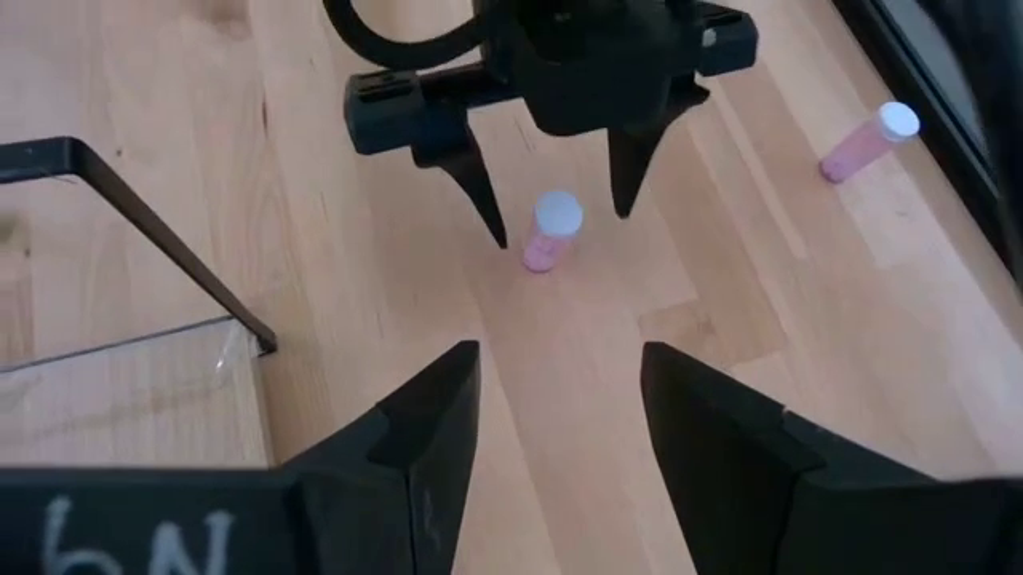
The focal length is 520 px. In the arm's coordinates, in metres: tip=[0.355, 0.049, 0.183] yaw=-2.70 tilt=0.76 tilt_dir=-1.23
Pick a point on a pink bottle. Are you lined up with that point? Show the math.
Pink bottle: at (892, 126)
Where the gripper would land, going straight down: (492, 452)
Offset right in the image ≈ 0.248 m
Offset up in the image ≈ 0.196 m
Image right, in the arm's axes = (cos(yaw), sin(yaw)) = (cos(-2.70), sin(-2.70)) = (-0.904, -0.427)
Image up, in the arm's axes = (-sin(yaw), cos(yaw)) = (0.427, -0.904)
Move = offset right · image right + offset up · image up = 0.248 · (-0.904, -0.427) + 0.196 · (0.427, -0.904) = (-0.141, -0.283) m
Goal = tip + move = (0.355, 0.049) + (-0.141, -0.283) = (0.214, -0.234) m
Length of the move = √((-0.141)² + (-0.283)²) = 0.316 m
Lined up (within 0.02 m)? 0.316 ≥ 0.02, so no
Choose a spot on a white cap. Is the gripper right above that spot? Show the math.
White cap: at (560, 210)
Where the gripper would land, going straight down: (492, 452)
Offset right in the image ≈ 0.030 m
Offset up in the image ≈ 0.119 m
Image right, in the arm's axes = (cos(yaw), sin(yaw)) = (cos(-2.70), sin(-2.70)) = (-0.904, -0.427)
Image up, in the arm's axes = (-sin(yaw), cos(yaw)) = (0.427, -0.904)
Move = offset right · image right + offset up · image up = 0.030 · (-0.904, -0.427) + 0.119 · (0.427, -0.904) = (0.024, -0.120) m
Goal = tip + move = (0.355, 0.049) + (0.024, -0.120) = (0.379, -0.071) m
Length of the move = √(0.024² + (-0.120)²) = 0.122 m
Lined up (within 0.02 m)? 0.122 ≥ 0.02, so no
